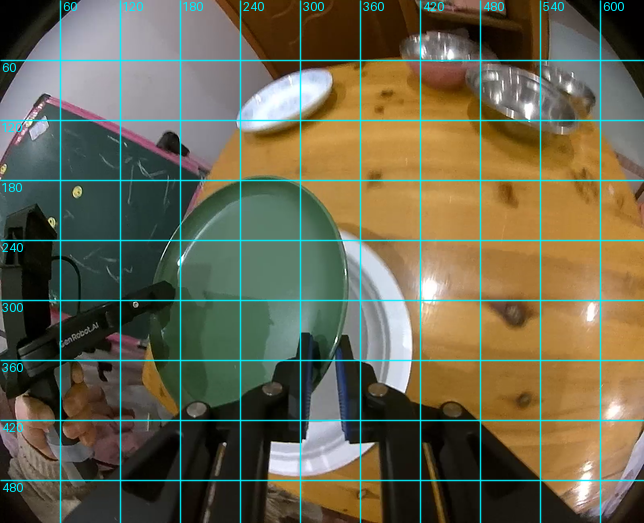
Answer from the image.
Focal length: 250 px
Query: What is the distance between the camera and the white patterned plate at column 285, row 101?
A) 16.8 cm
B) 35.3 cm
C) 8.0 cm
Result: B) 35.3 cm
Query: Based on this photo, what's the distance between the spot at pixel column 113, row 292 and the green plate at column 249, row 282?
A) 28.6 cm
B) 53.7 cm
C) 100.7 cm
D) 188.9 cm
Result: B) 53.7 cm
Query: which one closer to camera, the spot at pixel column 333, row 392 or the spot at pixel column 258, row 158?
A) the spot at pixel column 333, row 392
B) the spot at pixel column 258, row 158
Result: A) the spot at pixel column 333, row 392
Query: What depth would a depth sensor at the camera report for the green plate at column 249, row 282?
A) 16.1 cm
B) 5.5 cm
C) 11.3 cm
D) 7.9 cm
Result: A) 16.1 cm
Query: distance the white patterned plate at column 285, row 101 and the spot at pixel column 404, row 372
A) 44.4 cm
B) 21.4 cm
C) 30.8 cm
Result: A) 44.4 cm
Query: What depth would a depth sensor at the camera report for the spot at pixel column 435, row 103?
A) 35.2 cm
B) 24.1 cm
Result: B) 24.1 cm
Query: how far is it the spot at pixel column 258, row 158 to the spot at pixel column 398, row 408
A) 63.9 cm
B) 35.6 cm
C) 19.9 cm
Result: B) 35.6 cm
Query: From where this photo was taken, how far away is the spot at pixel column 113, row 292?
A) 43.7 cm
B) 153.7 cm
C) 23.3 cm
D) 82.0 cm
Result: A) 43.7 cm
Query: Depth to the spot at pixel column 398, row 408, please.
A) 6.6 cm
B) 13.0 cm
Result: A) 6.6 cm
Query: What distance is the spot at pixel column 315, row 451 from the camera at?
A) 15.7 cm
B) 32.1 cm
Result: A) 15.7 cm
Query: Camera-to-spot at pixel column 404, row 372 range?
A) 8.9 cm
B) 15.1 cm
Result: B) 15.1 cm
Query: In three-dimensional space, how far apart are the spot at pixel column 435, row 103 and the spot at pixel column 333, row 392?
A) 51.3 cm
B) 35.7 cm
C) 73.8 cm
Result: B) 35.7 cm
